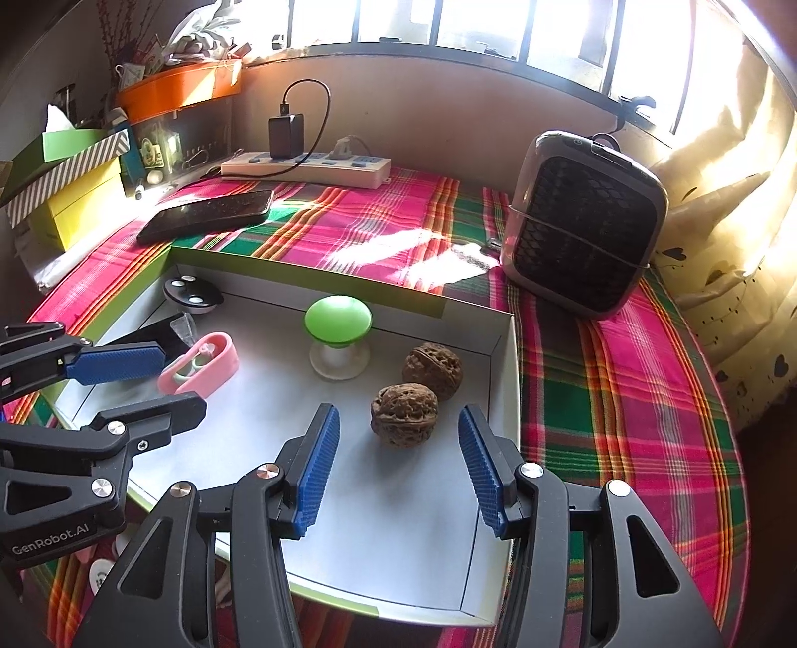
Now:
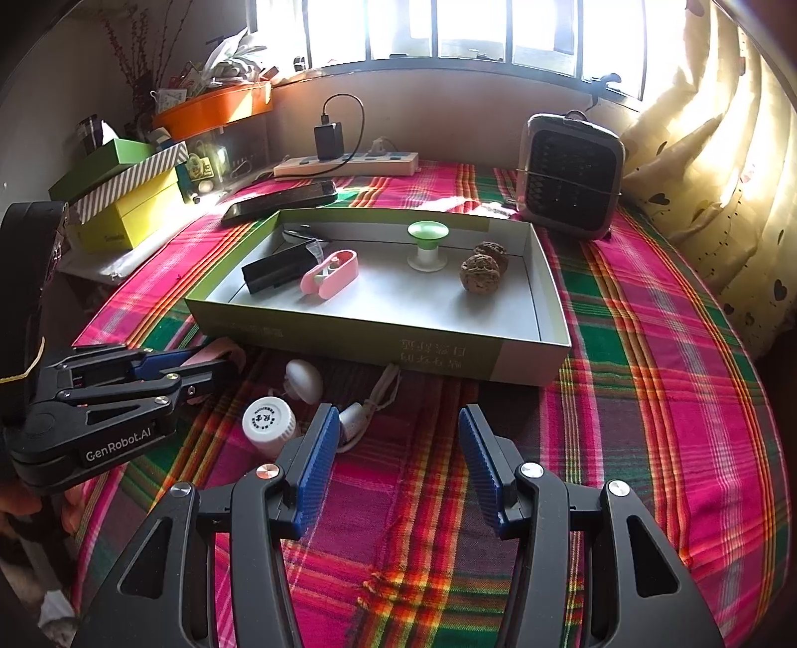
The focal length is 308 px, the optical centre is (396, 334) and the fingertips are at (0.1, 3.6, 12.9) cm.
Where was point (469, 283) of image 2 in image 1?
[381, 434]
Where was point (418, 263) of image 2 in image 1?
[323, 364]
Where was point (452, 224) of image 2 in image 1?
[387, 300]
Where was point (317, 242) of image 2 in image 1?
[189, 314]
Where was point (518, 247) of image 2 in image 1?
[486, 345]
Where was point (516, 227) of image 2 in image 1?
[487, 316]
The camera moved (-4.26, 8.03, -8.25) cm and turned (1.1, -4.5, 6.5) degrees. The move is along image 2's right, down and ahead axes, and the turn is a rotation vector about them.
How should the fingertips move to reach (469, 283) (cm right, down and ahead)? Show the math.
Same point in image 1: (381, 434)
Lens distortion: small
Corrected for the turn = (381, 434) rotated by (-1.1, 4.5, -6.5) degrees = (417, 440)
Parallax in y = 440 - 283 = 157 px
Pixels from centre = 440 - 334 = 106 px
Depth = (focal length × move down - pixels from centre × move ahead) / parallax = (308 × 8.03 - 106 × (-8.25)) / 157 = (2473.24 - (-874.5)) / 157 = 3347.74 / 157 = 21.3 cm
Right of the camera ≈ 5.3 cm
Down from the camera ≈ -3.6 cm
From the fingertips = (right, down, depth) - fingertips = (5.3, -3.6, 21.3) - (0.1, 3.6, 12.9) = (5.2, -7.2, 8.4) cm
Between the fingers? no
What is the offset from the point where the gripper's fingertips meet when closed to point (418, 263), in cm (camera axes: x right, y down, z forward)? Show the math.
Same point in image 1: (323, 364)
Lens distortion: small
Corrected for the turn = (323, 364) rotated by (-1.1, 4.5, -6.5) degrees = (352, 376)
Parallax in y = 376 - 263 = 113 px
Pixels from centre = 376 - 334 = 42 px
Depth = (focal length × move down - pixels from centre × move ahead) / parallax = (308 × 8.03 - 42 × (-8.25)) / 113 = (2473.24 - (-346.5)) / 113 = 2819.74 / 113 = 25.0 cm
Right of the camera = (x - centre x) × depth / focal length = (418 - 396) × 25.0 / 308 = 1.8 cm
Down from the camera = (y - centre y) × depth / focal length = (263 - 334) × 25.0 / 308 = -5.8 cm
From the fingertips = (right, down, depth) - fingertips = (1.8, -5.8, 25.0) - (0.1, 3.6, 12.9) = (1.7, -9.4, 12.1) cm
Between the fingers? no
